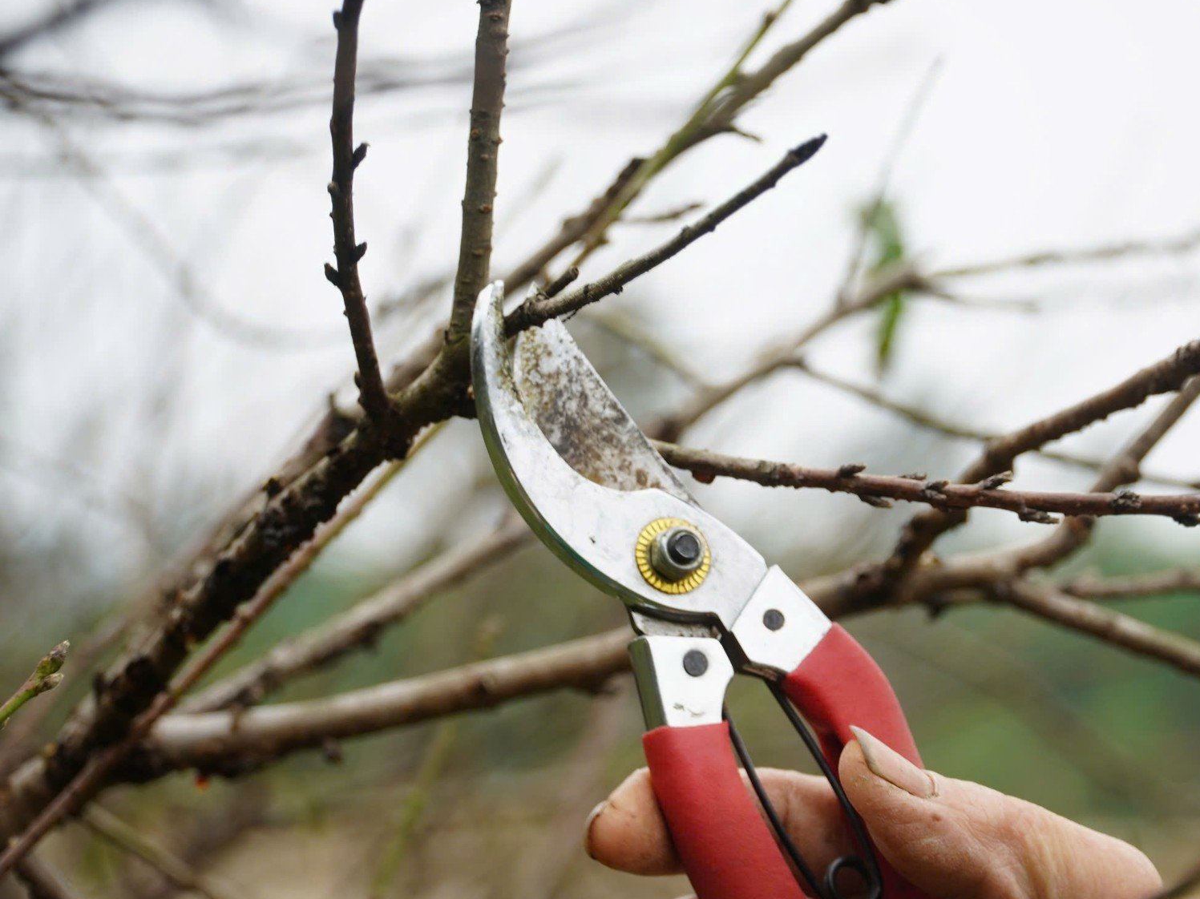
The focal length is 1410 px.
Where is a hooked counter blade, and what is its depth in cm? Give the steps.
Pixel: (585, 414)
Endpoints: (520, 334), (691, 502)
Size in pixels = sqrt((691 - 520)**2 + (502 - 334)**2) = 240 px
True size ~ 4.4 cm
Distance = focal length * true size / size in pixels = 1410 * 4.4 / 240 = 25.9 cm
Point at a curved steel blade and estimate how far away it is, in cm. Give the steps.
Pixel: (591, 471)
Endpoints: (471, 329), (724, 625)
Size in pixels = sqrt((724 - 471)**2 + (625 - 329)**2) = 389 px
True size ~ 7.1 cm
Distance = focal length * true size / size in pixels = 1410 * 7.1 / 389 = 25.7 cm
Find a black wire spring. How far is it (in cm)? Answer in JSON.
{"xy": [851, 817], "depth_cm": 26.2}
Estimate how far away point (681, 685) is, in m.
0.259
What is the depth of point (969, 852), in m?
0.240
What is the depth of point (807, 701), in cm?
26.5
